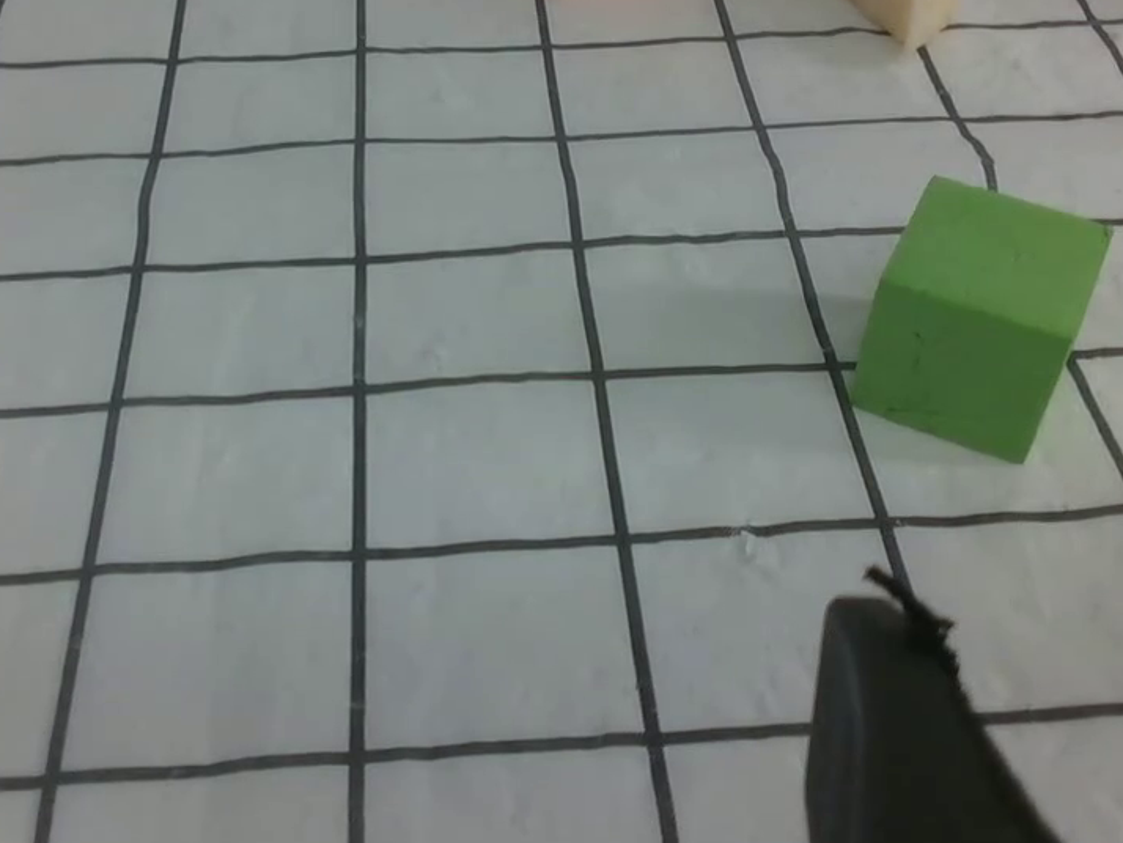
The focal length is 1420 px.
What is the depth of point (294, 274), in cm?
31.3
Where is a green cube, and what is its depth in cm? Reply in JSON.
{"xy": [979, 316], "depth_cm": 25.7}
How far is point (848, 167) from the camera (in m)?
0.34
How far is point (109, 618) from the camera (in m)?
0.25
